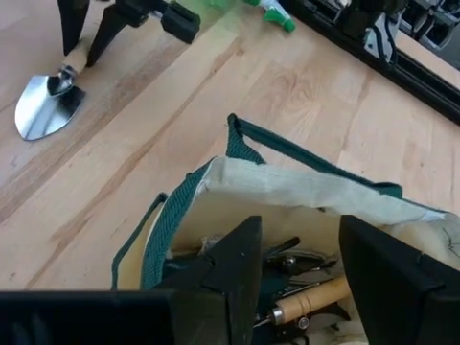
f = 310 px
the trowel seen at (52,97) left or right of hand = left
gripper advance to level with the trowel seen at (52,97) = 20 centimetres
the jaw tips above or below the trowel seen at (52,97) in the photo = below
